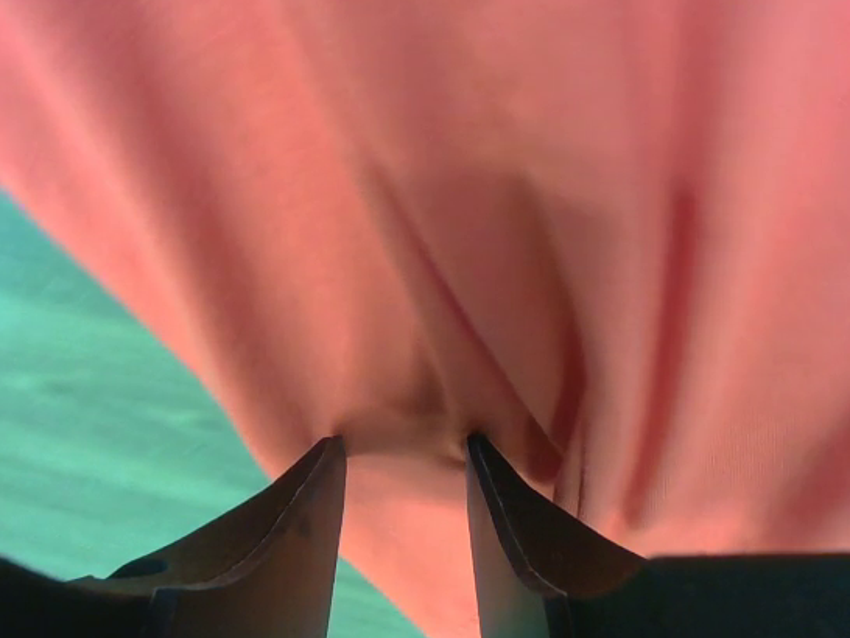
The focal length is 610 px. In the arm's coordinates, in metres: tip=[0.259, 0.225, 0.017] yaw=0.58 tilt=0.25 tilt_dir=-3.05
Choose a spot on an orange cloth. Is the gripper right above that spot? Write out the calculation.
Orange cloth: at (601, 229)
Spot straight below the gripper: (406, 438)
Offset right in the image ≈ 0.036 m
Offset up in the image ≈ 0.060 m
Image right, in the arm's axes = (cos(yaw), sin(yaw)) = (cos(0.58), sin(0.58)) = (0.836, 0.548)
Image up, in the arm's axes = (-sin(yaw), cos(yaw)) = (-0.548, 0.836)
Move = offset right × image right + offset up × image up = 0.036 × (0.836, 0.548) + 0.060 × (-0.548, 0.836) = (-0.003, 0.070) m
Goal = tip + move = (0.259, 0.225) + (-0.003, 0.070) = (0.256, 0.295) m
Length of the move = √((-0.003)² + 0.070²) = 0.070 m
Lined up (within 0.02 m)? 0.070 ≥ 0.02, so no
